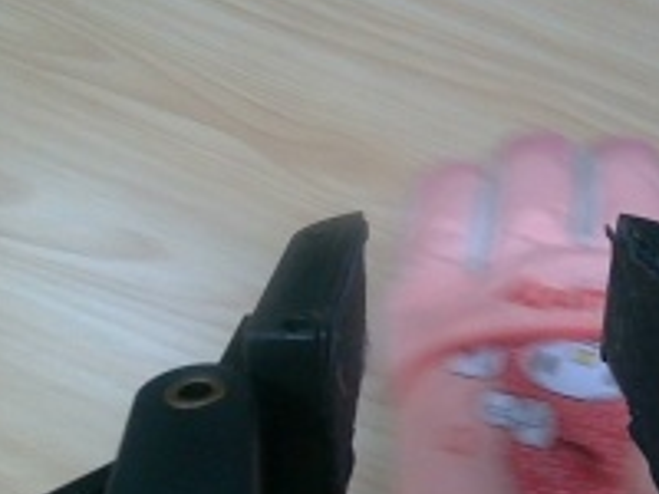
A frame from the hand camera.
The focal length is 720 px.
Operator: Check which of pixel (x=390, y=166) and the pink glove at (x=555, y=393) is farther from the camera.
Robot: pixel (x=390, y=166)
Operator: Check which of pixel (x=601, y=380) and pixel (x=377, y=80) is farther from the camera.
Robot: pixel (x=377, y=80)
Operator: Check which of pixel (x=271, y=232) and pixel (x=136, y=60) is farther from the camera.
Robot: pixel (x=136, y=60)
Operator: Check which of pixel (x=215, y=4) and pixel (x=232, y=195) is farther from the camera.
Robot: pixel (x=215, y=4)
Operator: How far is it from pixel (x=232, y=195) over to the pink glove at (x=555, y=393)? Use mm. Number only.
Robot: 124
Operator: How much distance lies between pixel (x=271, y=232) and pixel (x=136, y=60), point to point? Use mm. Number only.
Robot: 92
